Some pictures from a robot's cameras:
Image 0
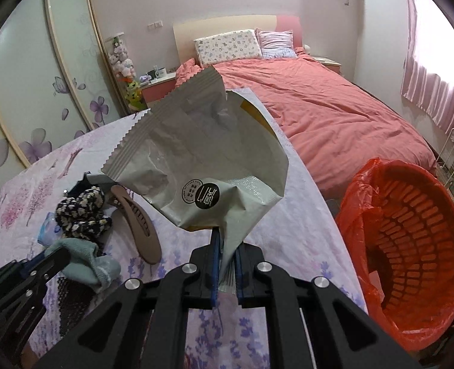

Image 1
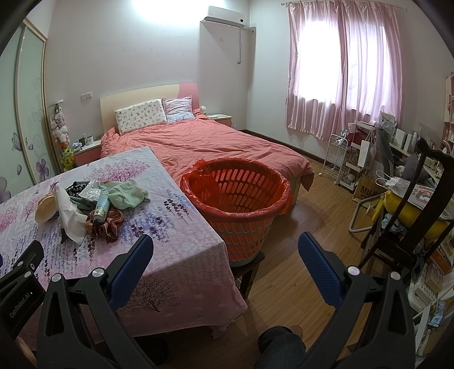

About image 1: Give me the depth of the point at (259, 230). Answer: 38.4 cm.
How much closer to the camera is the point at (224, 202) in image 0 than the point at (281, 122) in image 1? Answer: 261.9 cm.
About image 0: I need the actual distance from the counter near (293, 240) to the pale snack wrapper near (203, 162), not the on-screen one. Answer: 9.9 cm.
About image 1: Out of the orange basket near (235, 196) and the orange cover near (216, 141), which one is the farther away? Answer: The orange cover.
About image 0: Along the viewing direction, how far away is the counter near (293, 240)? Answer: 14.6 cm.
